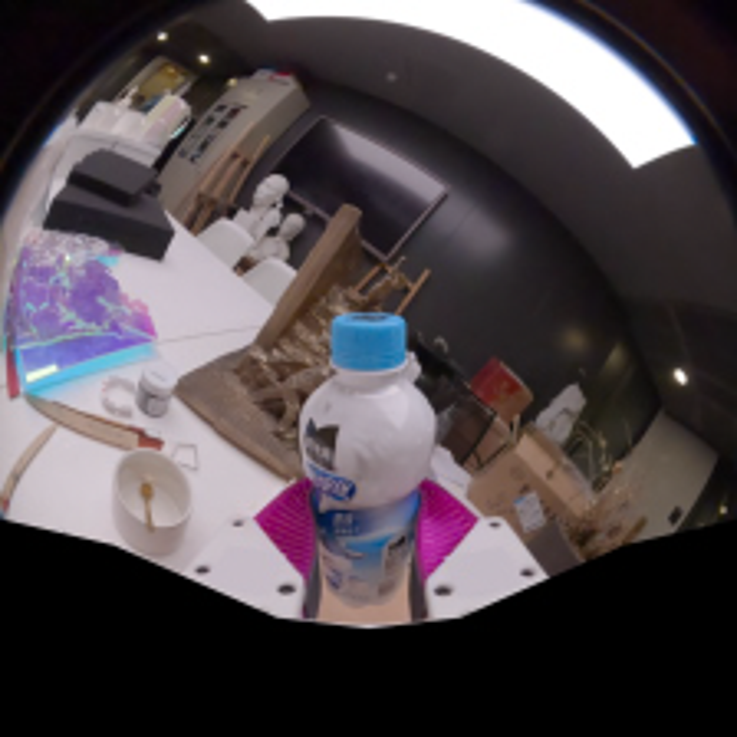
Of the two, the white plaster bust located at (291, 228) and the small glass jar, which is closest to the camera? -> small glass jar
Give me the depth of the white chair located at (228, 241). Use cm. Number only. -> 150.0
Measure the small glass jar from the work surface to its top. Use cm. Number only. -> 5.7
